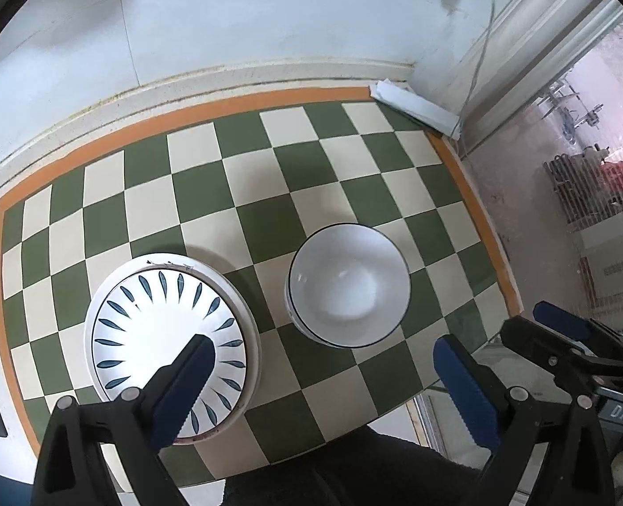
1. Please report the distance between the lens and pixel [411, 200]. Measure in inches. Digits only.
15.7
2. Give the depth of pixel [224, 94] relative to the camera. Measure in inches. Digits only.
15.3
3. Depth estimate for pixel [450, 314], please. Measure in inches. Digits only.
14.1
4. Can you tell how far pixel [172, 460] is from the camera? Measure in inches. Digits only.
9.1
